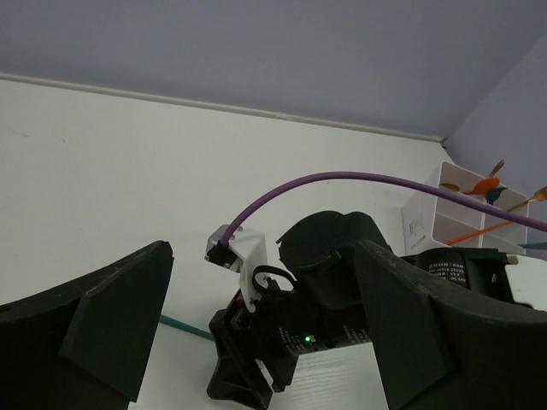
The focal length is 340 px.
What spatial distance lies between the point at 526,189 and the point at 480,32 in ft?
1.263

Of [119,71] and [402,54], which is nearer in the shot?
[119,71]

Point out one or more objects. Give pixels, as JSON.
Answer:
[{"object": "purple cable", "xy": [342, 176]}]

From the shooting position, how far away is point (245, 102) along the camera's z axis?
76.6cm

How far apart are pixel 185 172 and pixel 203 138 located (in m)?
0.103

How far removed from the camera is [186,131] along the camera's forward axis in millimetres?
636

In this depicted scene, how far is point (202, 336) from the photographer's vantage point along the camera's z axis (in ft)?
1.324

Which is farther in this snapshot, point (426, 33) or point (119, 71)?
point (426, 33)

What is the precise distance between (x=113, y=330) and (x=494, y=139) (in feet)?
3.403

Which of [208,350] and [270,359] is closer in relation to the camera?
[270,359]

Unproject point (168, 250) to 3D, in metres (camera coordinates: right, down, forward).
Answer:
(-0.048, 0.018, 0.150)

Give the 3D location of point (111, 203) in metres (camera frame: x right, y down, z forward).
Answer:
(-0.239, -0.009, 0.483)

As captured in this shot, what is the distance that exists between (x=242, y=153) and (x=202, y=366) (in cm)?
39.2

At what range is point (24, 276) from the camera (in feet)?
1.256

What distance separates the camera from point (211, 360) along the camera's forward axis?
0.391 m

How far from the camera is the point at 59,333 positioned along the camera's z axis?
0.073 metres

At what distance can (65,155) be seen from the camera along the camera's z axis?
1.676ft

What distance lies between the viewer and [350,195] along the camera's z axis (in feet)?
2.216
